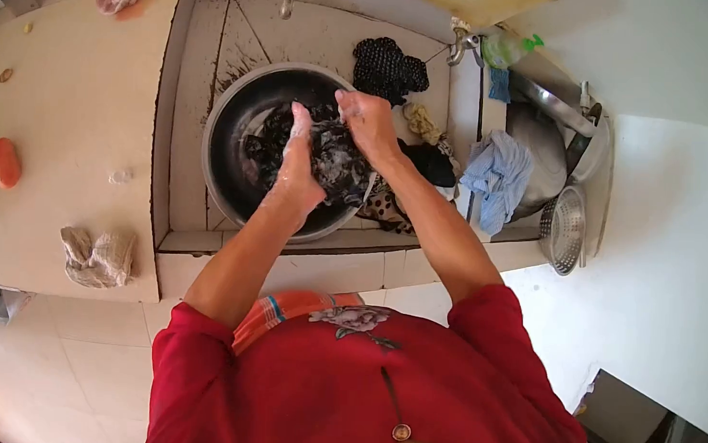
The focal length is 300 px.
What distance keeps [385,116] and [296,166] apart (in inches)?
5.25

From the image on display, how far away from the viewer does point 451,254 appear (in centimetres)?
34.5

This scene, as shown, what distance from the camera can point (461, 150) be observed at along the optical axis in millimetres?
713

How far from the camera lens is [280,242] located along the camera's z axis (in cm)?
34.2

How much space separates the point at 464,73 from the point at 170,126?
711 mm

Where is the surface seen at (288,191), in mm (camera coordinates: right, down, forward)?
(-77, -36, 342)

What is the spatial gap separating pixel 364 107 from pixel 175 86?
411 mm

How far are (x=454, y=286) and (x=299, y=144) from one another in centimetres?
26.0

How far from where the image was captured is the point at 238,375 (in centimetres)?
20.2

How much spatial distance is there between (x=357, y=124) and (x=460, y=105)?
0.46 m

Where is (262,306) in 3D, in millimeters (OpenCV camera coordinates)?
(-146, 138, 444)

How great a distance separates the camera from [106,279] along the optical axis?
364mm

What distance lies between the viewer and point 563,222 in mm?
912

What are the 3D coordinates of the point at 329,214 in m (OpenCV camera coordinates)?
(-0.050, -0.013, 0.601)

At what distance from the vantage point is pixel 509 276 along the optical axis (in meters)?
1.73

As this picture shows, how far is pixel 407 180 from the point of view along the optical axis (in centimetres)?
37.1

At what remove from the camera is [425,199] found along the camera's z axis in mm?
366

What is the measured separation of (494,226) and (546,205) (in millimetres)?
323
